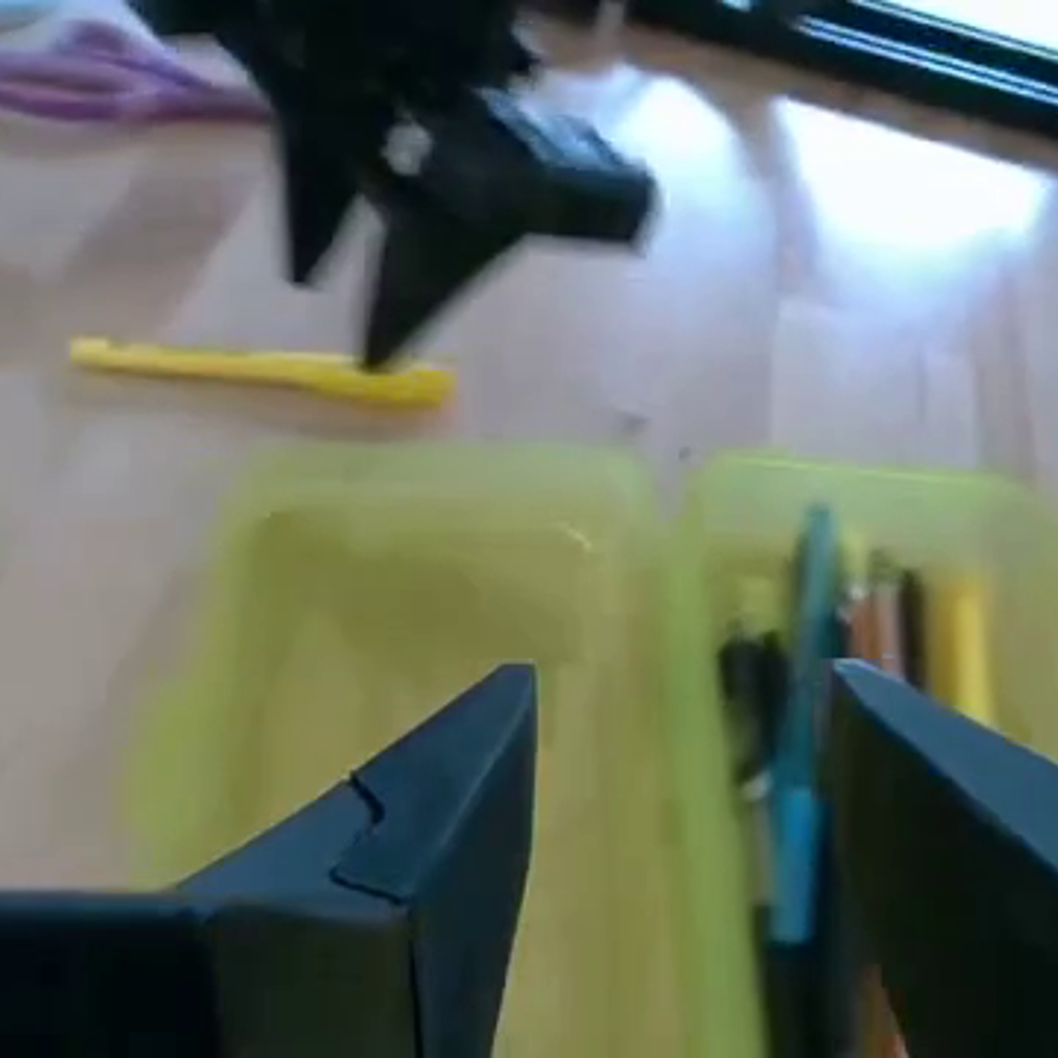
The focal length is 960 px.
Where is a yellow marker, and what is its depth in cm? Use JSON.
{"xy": [418, 386], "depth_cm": 36.0}
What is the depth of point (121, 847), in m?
0.254
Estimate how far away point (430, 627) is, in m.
0.309
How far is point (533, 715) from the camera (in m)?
0.100
